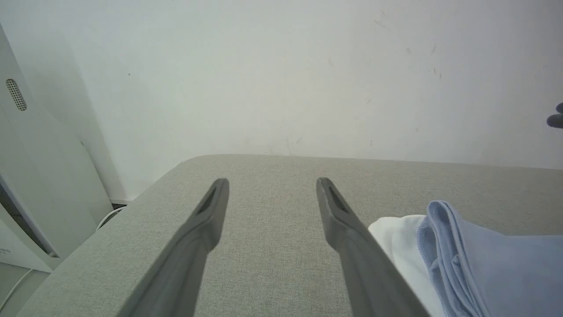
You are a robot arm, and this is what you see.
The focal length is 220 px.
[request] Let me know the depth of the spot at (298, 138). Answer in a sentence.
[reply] The camera sees the spot at (298, 138) at a depth of 722 millimetres.
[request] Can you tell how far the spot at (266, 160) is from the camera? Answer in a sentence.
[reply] The scene depth at the spot at (266, 160) is 541 millimetres.
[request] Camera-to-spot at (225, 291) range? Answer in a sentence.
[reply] The range from the camera to the spot at (225, 291) is 238 millimetres.
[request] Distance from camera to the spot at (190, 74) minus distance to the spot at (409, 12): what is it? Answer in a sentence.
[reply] The offset in depth of the spot at (190, 74) relative to the spot at (409, 12) is 160 millimetres.
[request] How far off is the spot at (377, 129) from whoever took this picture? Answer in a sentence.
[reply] From the viewpoint of this photo, the spot at (377, 129) is 664 millimetres away.
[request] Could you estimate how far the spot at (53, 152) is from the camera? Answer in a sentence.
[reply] The distance from the camera to the spot at (53, 152) is 722 millimetres.
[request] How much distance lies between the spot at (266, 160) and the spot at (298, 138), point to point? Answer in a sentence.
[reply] As the crow flies, the spot at (266, 160) to the spot at (298, 138) is 219 millimetres.
